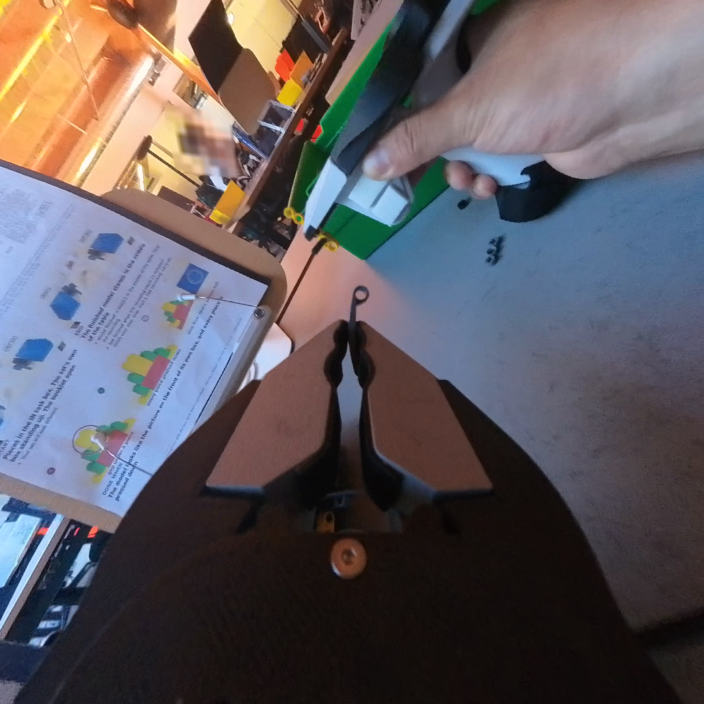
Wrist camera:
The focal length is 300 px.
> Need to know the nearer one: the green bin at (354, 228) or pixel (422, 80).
pixel (422, 80)
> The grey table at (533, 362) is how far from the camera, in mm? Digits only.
160
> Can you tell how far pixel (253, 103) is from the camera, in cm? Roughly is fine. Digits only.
160
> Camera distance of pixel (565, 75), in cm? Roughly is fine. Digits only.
12
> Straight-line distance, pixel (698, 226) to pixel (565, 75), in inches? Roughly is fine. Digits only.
4
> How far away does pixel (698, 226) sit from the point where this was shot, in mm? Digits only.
132
